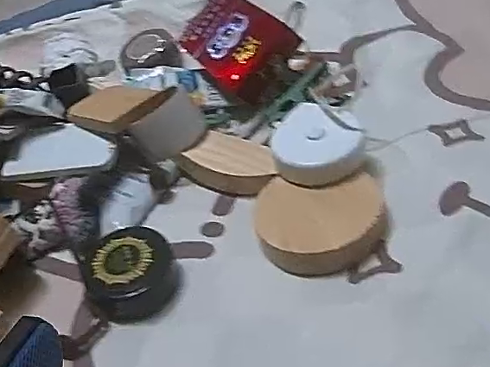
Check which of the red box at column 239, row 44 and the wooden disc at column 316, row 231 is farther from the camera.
The farther one is the red box.
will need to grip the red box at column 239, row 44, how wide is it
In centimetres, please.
5.7 cm, roughly.
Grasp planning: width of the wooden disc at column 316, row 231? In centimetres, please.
Just about 6.3 cm.
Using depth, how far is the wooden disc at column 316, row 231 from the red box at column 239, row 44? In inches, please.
About 5.8 in.
